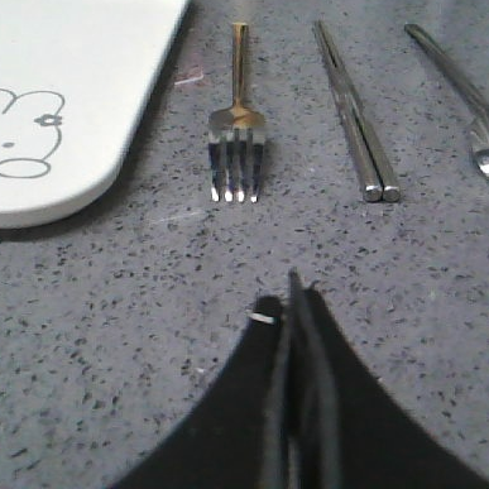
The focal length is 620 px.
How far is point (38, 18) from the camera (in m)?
0.371
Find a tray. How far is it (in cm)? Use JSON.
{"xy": [22, 65], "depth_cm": 31.8}
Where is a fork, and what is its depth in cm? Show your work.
Location: (235, 128)
Opposite edges: (212, 112), (258, 112)
Size in the image = 258 − 212 = 46 px
Actual size ≈ 1.9 cm
Distance from the camera = focal length × actual size ÷ size in the image = 620 × 1.9 ÷ 46 = 25.6 cm
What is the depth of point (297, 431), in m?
0.096
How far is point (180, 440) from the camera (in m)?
0.071
